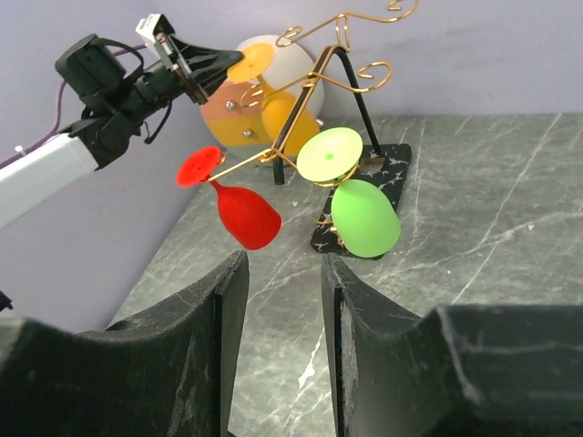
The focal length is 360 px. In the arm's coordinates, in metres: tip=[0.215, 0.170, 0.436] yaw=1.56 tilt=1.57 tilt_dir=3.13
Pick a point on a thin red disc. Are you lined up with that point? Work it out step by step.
Thin red disc: pixel (203, 161)
Spot straight below the gripper: (436, 424)
Offset right in the picture ≈ -0.204 m
Offset up in the picture ≈ 0.293 m
Picture right, in the arm's axes = (cos(yaw), sin(yaw)) = (cos(1.56), sin(1.56)) = (0.011, 1.000)
Picture up, in the arm's axes = (-sin(yaw), cos(yaw)) = (-1.000, 0.011)
Move = offset right × picture right + offset up × picture up = -0.204 × (0.011, 1.000) + 0.293 × (-1.000, 0.011) = (-0.295, -0.201) m
Target = tip + move = (0.215, 0.170) + (-0.295, -0.201) = (-0.080, -0.031) m
Distance to move = √((-0.295)² + (-0.201)²) = 0.357 m
Lined up (within 0.02 m)? 0.357 ≥ 0.02, so no
